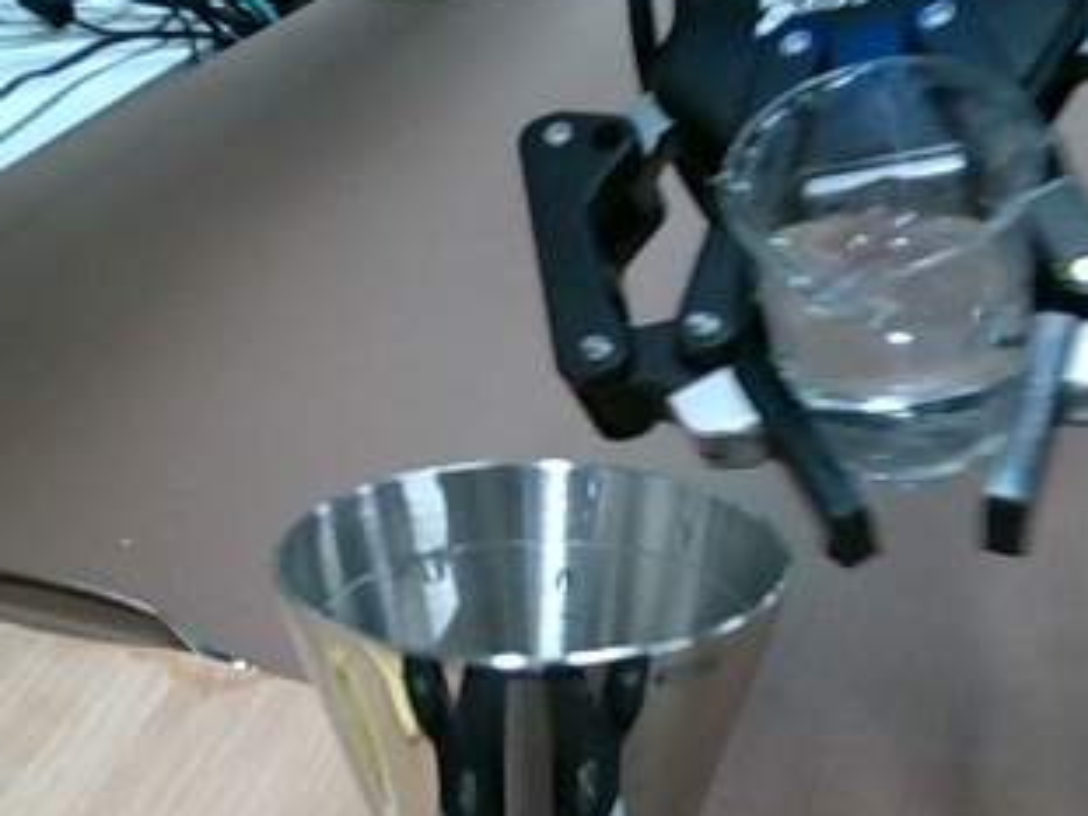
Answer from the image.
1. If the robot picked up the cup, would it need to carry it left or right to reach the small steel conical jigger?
left
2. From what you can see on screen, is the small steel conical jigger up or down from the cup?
down
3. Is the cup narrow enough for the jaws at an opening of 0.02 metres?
no
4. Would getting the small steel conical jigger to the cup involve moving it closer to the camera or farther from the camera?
farther
